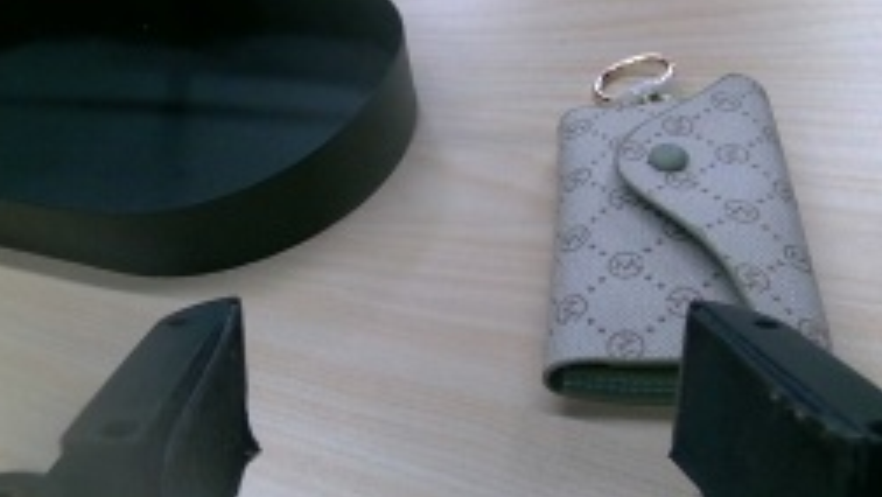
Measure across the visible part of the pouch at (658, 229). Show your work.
Actual size ~ 6.2 cm
Edge pixels: (559, 224), (807, 238)
Size in the image = sqrt((807 - 559)**2 + (238 - 224)**2) = 248 px
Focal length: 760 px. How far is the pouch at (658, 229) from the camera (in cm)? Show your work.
Depth = focal length * actual size / size in the image = 760 * 6.2 / 248 = 19.0 cm
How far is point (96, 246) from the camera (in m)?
0.258
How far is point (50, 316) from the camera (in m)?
0.258
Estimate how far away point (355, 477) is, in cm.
19.3
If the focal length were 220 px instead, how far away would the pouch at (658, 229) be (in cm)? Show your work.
Depth = focal length * actual size / size in the image = 220 * 6.2 / 248 = 5.5 cm
